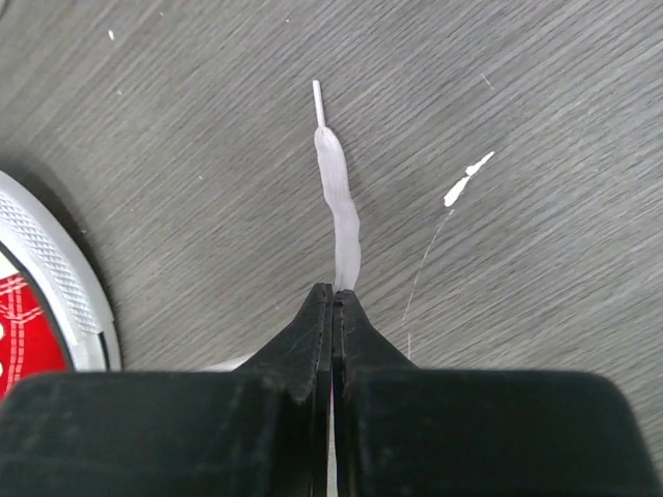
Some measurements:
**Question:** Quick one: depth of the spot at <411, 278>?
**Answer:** 187 mm.

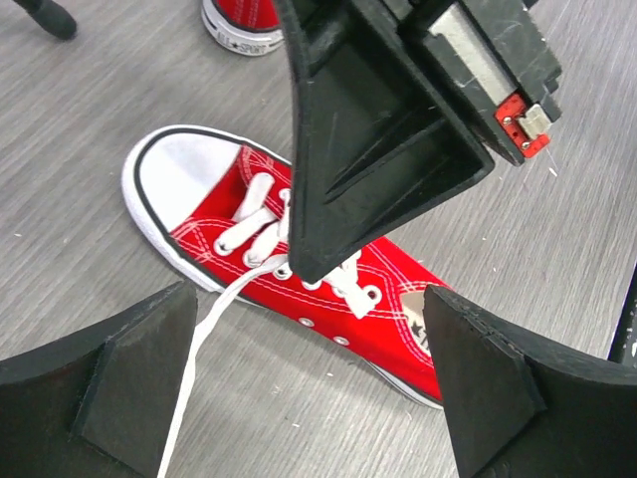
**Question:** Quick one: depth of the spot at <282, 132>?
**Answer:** 303 mm.

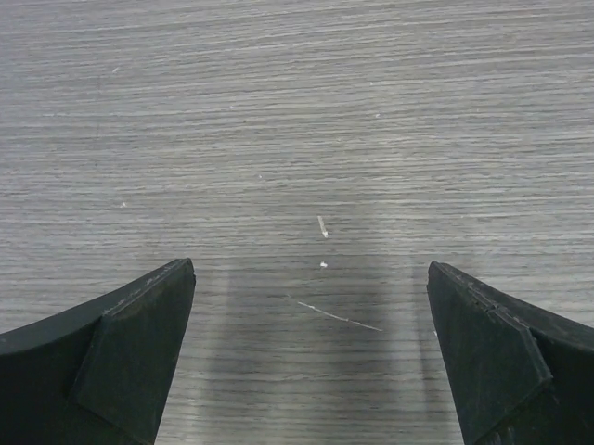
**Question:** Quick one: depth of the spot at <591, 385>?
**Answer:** 60 mm.

